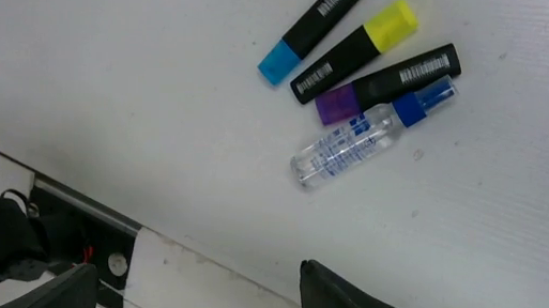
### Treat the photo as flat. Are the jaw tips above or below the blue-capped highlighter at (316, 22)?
Below

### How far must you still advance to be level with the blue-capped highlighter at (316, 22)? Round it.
10 inches

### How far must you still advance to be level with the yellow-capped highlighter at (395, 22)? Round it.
9 inches

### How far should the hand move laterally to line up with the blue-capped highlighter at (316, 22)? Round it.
Right 4 inches

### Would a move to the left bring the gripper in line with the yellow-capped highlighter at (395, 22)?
No

